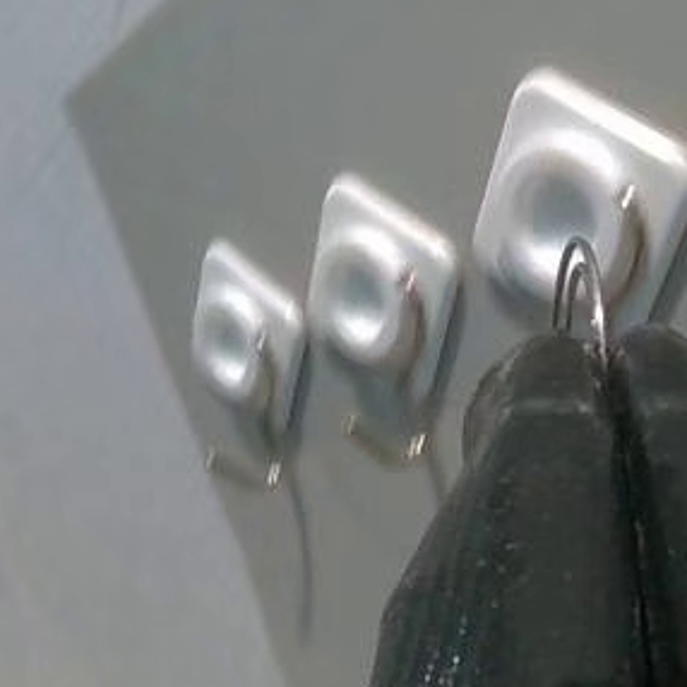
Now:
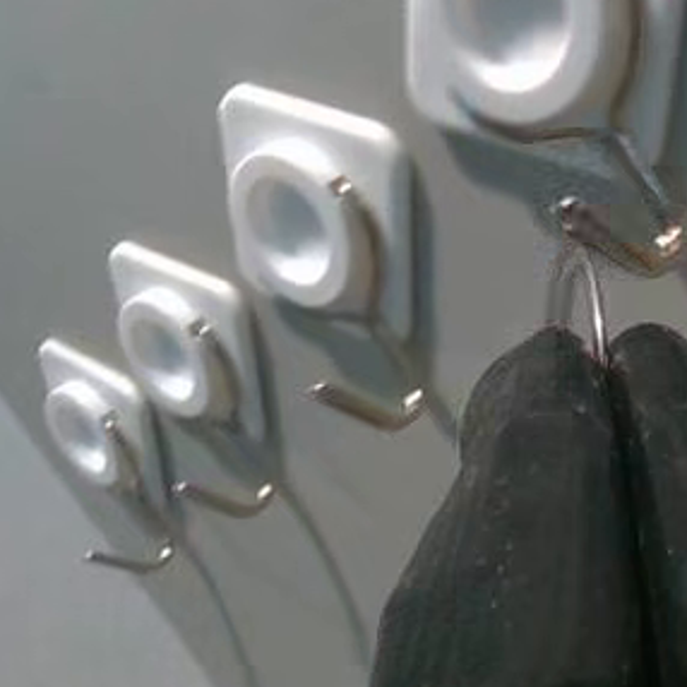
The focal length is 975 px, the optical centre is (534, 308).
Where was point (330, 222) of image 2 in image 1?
[604, 227]
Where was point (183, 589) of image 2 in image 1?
[269, 514]
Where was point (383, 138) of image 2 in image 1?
[682, 166]
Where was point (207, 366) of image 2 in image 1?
[403, 318]
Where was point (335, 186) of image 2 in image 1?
[620, 196]
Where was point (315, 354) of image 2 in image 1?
[515, 336]
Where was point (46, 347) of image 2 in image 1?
[214, 253]
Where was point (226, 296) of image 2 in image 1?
[444, 260]
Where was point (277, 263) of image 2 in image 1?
[528, 247]
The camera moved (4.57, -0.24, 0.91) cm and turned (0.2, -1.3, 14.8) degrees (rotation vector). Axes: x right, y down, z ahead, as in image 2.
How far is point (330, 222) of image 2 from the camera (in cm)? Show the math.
Same point in image 1: (604, 227)
Lens distortion: small
Without the rotation = (604, 227) rotated by (-0.2, 1.3, -14.8) degrees = (603, 212)
Shift in x = 603 - 330 = 273 px
Pixels from centre = 603 - 534 = 69 px
Depth = (focal length * move right - pixels from centre * move ahead) / shift = (975 * 4.57 - 69 * 0.91) / 273 = (4455.75 - 62.79) / 273 = 4392.96 / 273 = 16.1 cm
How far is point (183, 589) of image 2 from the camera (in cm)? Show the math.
Same point in image 1: (269, 514)
Lens distortion: small
Without the rotation = (269, 514) rotated by (-0.2, 1.3, -14.8) degrees = (354, 574)
Shift in x = 354 - 183 = 171 px
Pixels from centre = 354 - 534 = -180 px
Depth = (focal length * move right - pixels from centre * move ahead) / shift = (975 * 4.57 - (-180) * 0.91) / 171 = (4455.75 - (-163.8)) / 171 = 4619.55 / 171 = 27.0 cm
